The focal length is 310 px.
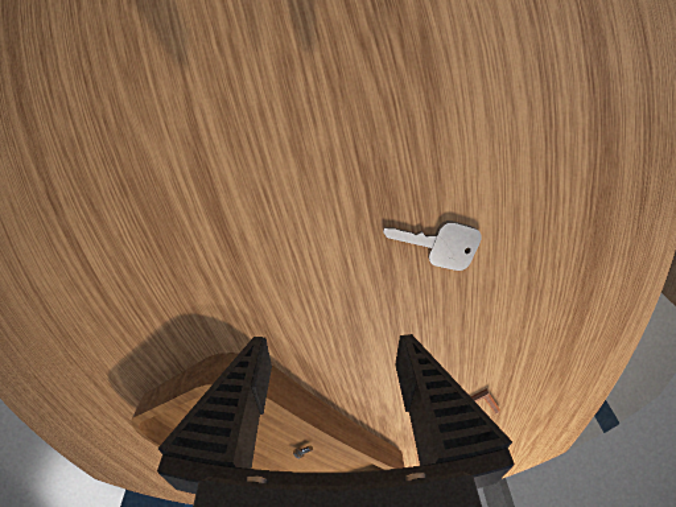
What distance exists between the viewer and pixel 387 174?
5.64 inches

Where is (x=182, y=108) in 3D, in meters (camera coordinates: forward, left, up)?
(0.123, 0.075, 0.070)

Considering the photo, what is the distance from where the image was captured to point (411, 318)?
0.615 feet

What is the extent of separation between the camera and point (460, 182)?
0.476ft

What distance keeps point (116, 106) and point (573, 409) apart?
0.548m

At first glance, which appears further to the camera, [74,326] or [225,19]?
[74,326]

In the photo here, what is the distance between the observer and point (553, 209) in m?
0.152

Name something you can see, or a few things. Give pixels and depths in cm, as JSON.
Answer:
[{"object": "hex key", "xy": [489, 399], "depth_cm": 23.3}, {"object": "tray", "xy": [272, 425], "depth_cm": 24.5}]

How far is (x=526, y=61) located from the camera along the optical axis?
11.3 centimetres

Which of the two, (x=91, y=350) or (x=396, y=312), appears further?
(x=91, y=350)

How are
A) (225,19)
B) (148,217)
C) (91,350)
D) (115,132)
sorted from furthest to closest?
(91,350), (148,217), (115,132), (225,19)

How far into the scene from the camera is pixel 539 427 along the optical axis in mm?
297

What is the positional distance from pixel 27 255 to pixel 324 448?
1.082 ft

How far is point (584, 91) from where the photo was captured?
4.59 inches

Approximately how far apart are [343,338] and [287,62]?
0.162m

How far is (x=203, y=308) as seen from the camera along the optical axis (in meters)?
0.180

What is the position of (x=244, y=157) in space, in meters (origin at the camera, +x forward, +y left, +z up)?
(0.137, 0.044, 0.046)

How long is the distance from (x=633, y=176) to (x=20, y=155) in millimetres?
426
